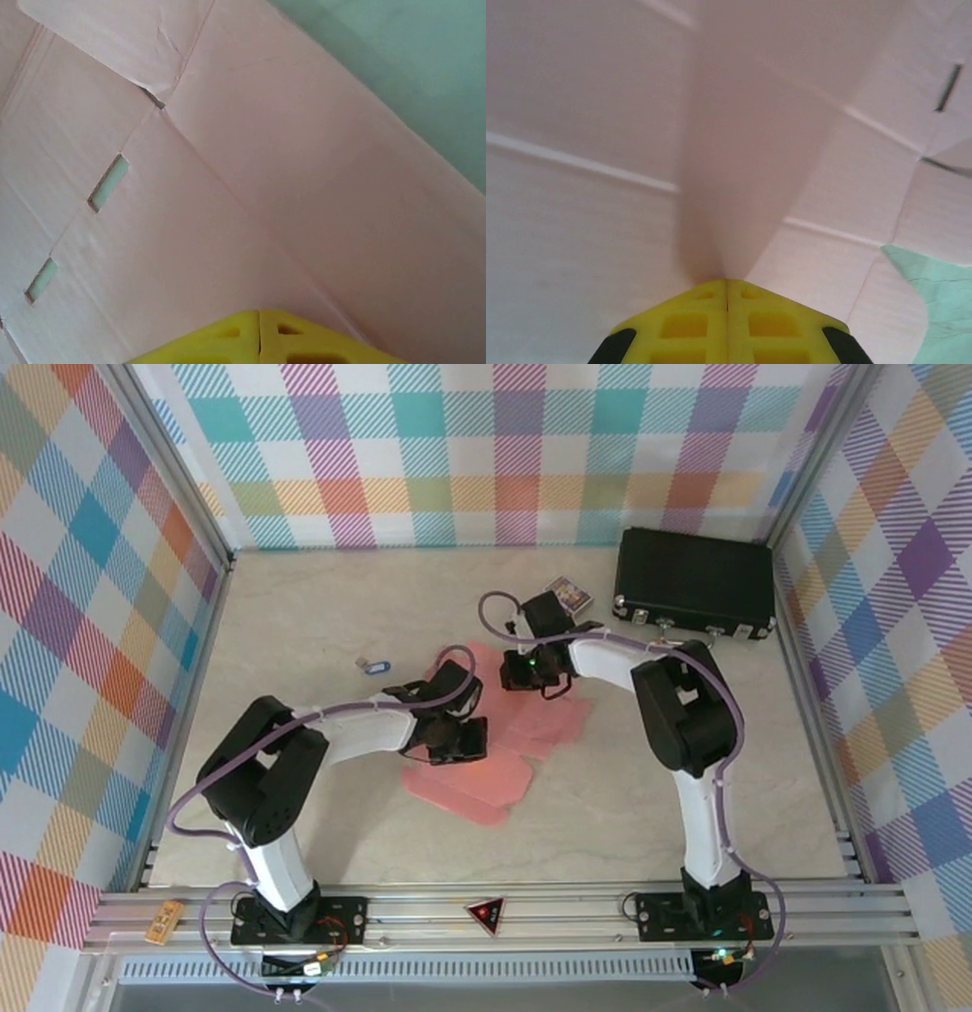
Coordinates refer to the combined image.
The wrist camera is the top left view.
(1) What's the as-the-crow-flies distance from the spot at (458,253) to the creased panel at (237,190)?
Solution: 4.9 centimetres.
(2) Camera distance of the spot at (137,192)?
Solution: 11.6 centimetres.
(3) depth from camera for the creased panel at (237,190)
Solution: 9.9 centimetres.
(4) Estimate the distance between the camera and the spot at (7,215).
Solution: 14.7 centimetres.
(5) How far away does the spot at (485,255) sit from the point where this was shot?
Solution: 7.2 centimetres.
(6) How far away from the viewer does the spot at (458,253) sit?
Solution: 7.4 centimetres.
